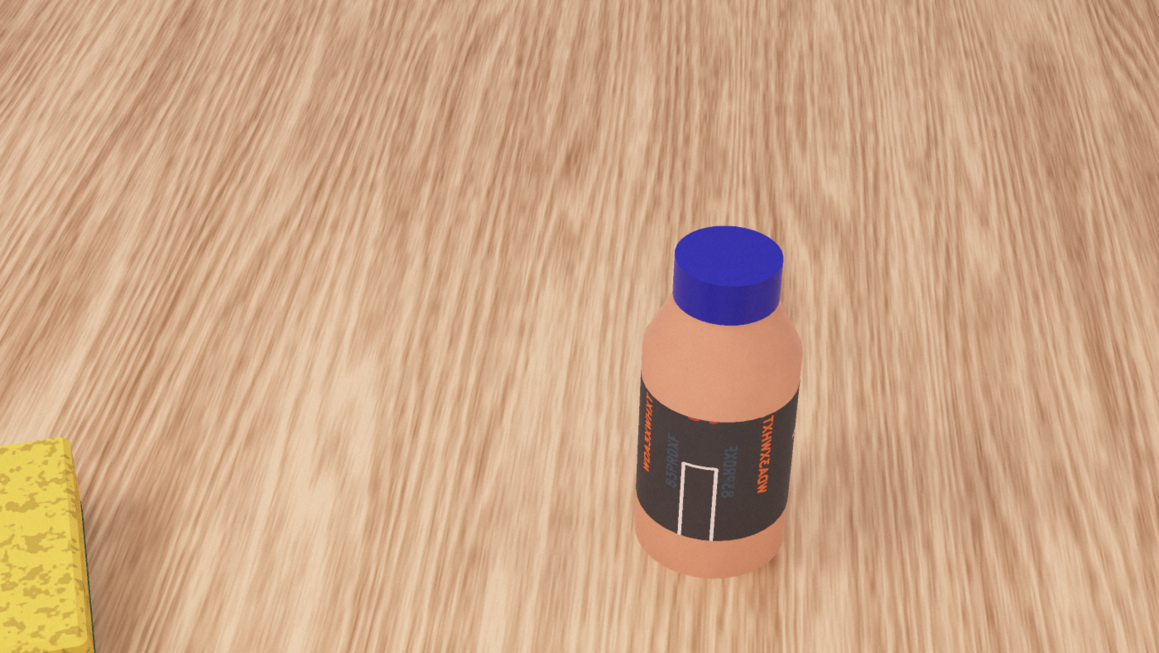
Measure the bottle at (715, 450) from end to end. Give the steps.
Actual size ≈ 10.6 cm
Edge pixels: (709, 578), (728, 225)
Size in pixels = √((728 - 709)² + (578 - 225)²) = 354 px
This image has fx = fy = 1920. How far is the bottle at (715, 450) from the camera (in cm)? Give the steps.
Depth = focal length · actual size / size in pixels = 1920 · 10.6 / 354 = 57.5 cm
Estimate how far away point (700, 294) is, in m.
0.518
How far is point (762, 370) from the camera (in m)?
0.527
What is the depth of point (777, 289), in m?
0.525
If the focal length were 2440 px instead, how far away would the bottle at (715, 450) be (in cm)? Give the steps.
Depth = focal length · actual size / size in pixels = 2440 · 10.6 / 354 = 73.1 cm
